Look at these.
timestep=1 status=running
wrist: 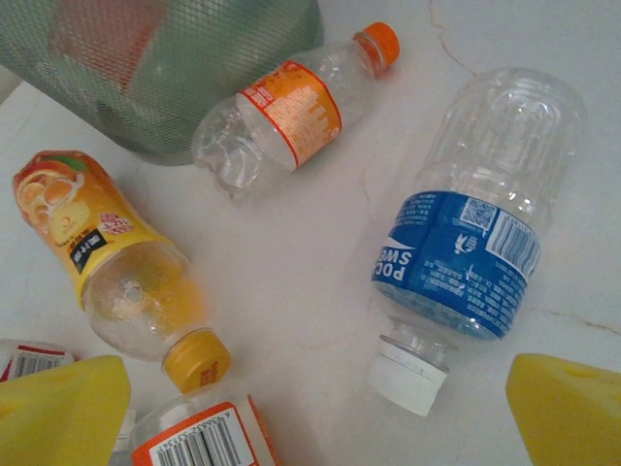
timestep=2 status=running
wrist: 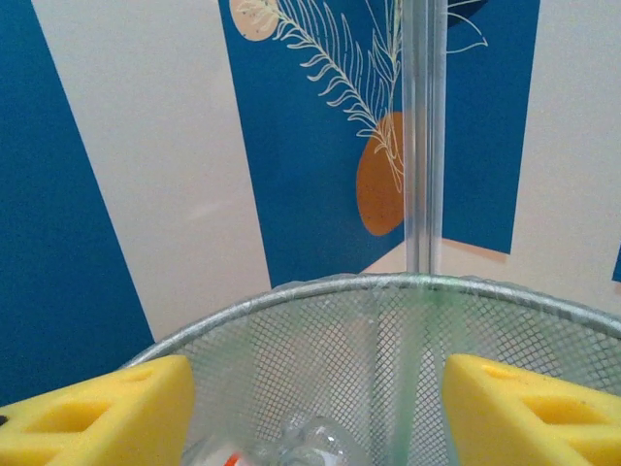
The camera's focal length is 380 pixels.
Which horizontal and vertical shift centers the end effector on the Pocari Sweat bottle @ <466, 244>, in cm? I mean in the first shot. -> Right by 5.9 cm / up by 0.3 cm
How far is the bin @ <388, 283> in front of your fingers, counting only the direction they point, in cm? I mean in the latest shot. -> 10.0 cm
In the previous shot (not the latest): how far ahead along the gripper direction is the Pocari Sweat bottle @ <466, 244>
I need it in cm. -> 6.4 cm
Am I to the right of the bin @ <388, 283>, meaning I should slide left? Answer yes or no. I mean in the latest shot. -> No
